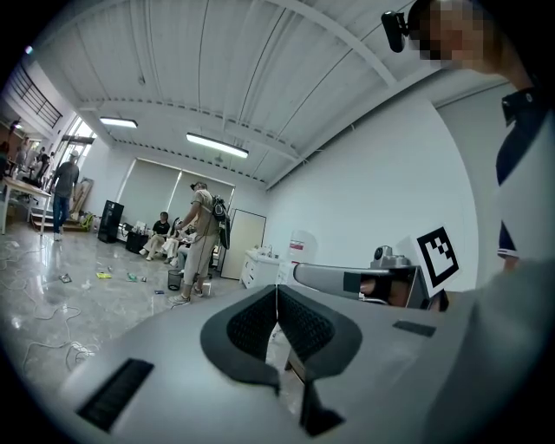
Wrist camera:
What's the depth to the spot at pixel (210, 106)? Reply in plain English. Relative to the camera, the spot at pixel (210, 106) sits at a depth of 5.4 feet.
Between the spot at pixel (400, 233) and the spot at pixel (204, 295), which is at greater depth? Reply in plain English. Ranking the spot at pixel (400, 233) and the spot at pixel (204, 295) by depth, the farther comes out as the spot at pixel (204, 295).
Depth estimate for the spot at pixel (160, 266), please. Reply in plain English. The photo places the spot at pixel (160, 266) at a depth of 7.5 feet.
Camera distance of the spot at pixel (212, 162)? Reply in plain English. The spot at pixel (212, 162) sits 11.6 feet from the camera.
Looking at this photo, what's the depth of the spot at pixel (211, 166)? Reply in plain English. The z-distance from the camera to the spot at pixel (211, 166) is 12.1 feet.
